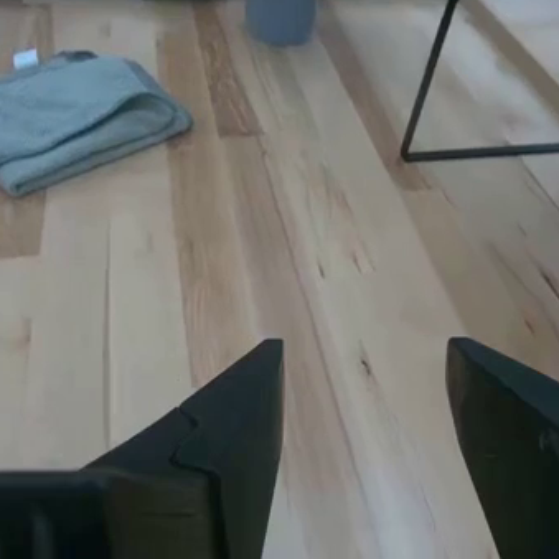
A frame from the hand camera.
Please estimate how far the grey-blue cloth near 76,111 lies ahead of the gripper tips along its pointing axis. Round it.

14 in

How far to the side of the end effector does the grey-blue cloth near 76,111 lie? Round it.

left by 8 in

